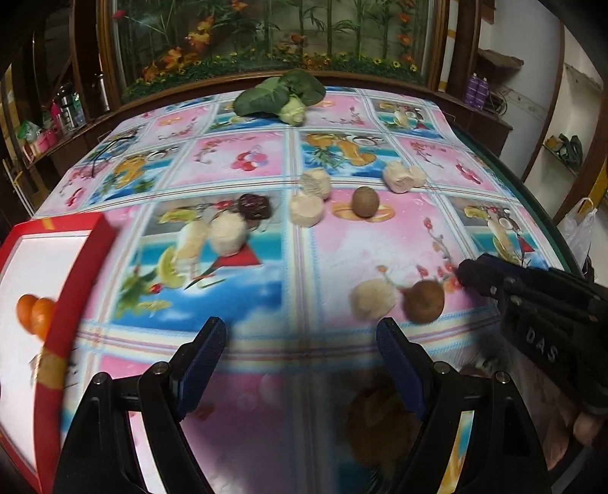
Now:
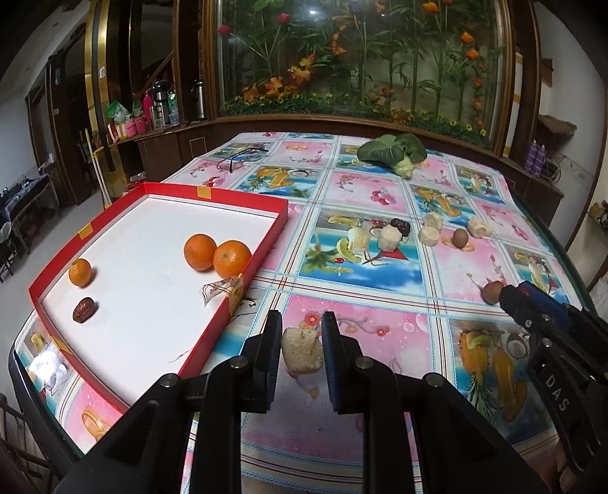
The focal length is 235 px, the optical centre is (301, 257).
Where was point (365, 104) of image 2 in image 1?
[274, 56]
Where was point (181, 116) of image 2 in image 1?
[87, 115]
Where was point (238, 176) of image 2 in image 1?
[98, 179]
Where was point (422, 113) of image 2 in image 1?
[340, 54]
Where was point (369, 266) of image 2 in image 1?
[195, 291]
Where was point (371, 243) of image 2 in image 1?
[206, 246]
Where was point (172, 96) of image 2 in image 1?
[76, 97]
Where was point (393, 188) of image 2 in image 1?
[271, 142]
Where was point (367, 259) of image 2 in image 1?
[194, 278]
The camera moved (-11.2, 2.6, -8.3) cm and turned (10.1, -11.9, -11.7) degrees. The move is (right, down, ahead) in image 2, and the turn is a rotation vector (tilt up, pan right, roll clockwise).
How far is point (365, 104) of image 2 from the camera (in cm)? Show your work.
In image 1: (274, 56)
Lens distortion: too large to triangulate
Estimated depth ≈ 107.8 cm
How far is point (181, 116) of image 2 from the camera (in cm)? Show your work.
In image 1: (87, 115)
Lens distortion: too large to triangulate
Estimated depth ≈ 121.7 cm
